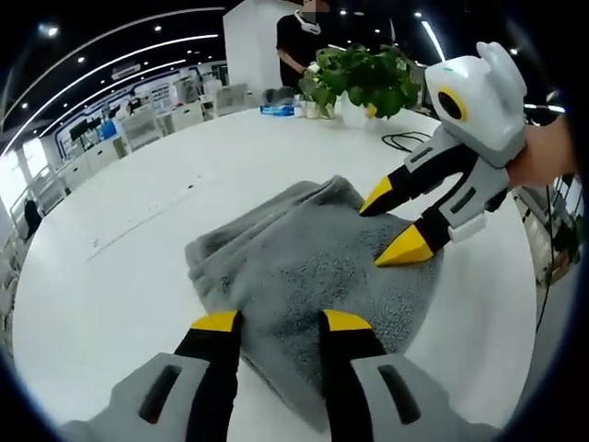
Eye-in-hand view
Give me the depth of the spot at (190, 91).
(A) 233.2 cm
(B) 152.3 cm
(A) 233.2 cm
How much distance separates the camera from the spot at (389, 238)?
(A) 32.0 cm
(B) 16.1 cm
(B) 16.1 cm
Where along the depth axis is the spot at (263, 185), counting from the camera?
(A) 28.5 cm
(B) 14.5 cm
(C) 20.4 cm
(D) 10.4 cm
(A) 28.5 cm
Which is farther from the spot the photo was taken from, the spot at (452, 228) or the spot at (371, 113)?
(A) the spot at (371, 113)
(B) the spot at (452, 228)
(A) the spot at (371, 113)
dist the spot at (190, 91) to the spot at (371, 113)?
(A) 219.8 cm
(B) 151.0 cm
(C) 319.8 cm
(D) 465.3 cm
(C) 319.8 cm
